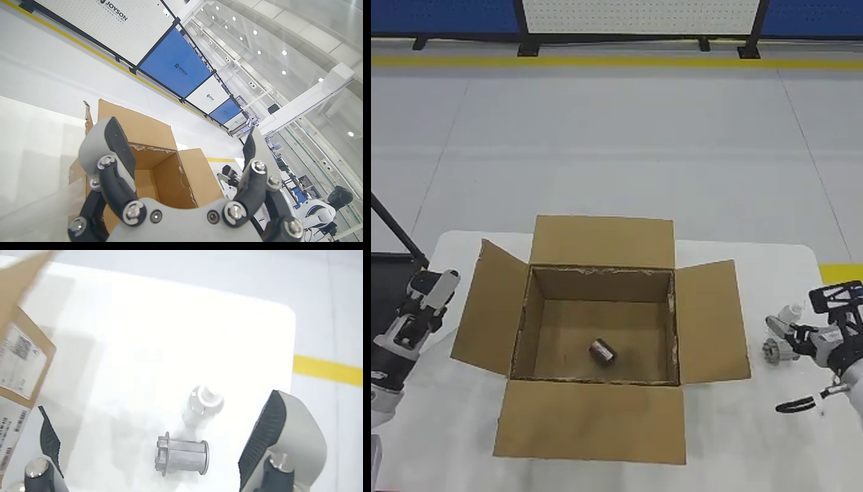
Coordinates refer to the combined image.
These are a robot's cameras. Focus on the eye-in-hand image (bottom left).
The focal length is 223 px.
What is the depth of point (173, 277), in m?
1.198
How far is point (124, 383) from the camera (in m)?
0.352
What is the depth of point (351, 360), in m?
1.033
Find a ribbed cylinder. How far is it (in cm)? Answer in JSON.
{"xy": [181, 456], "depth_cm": 27.6}
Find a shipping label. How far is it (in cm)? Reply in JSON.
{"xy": [0, 417], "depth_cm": 29.1}
